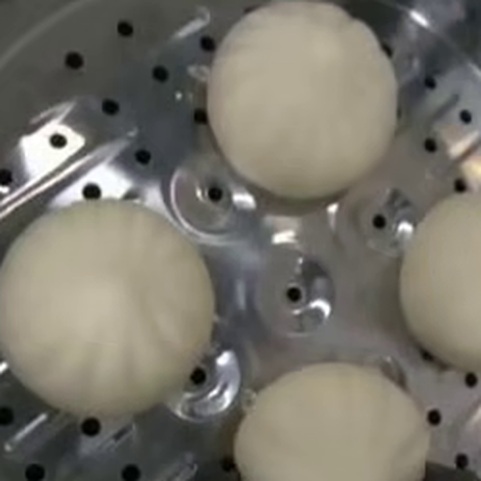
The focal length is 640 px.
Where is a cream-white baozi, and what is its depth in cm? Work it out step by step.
Position in the image: (102, 306)
Edges: (47, 403), (155, 214)
Apparent size = √((155 − 47)² + (403 − 214)²) = 218 px
Real size ≈ 6.7 cm
Distance = focal length × real size ÷ apparent size = 640 × 6.7 ÷ 218 = 19.7 cm
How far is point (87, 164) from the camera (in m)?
0.244
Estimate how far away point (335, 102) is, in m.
0.219
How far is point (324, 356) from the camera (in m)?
0.259
